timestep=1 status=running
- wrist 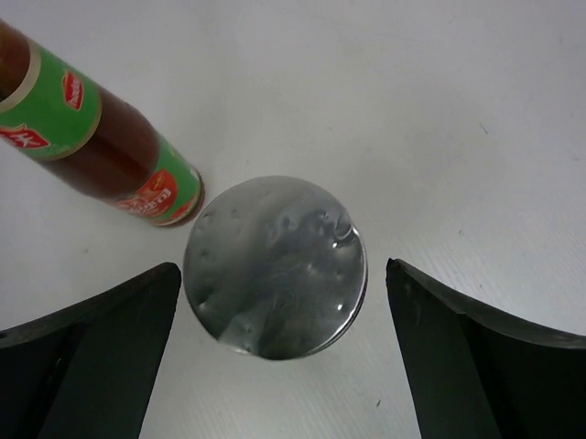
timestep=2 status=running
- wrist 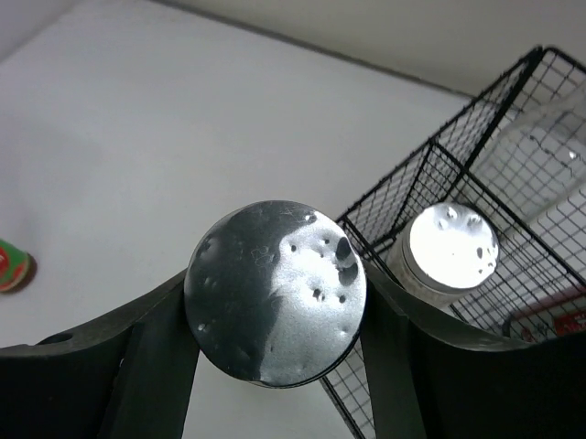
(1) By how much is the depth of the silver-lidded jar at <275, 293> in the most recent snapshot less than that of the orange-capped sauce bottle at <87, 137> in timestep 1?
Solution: 3.8 cm
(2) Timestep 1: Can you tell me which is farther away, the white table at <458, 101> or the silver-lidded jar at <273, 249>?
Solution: the white table
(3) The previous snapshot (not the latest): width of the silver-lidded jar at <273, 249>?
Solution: about 5.7 cm
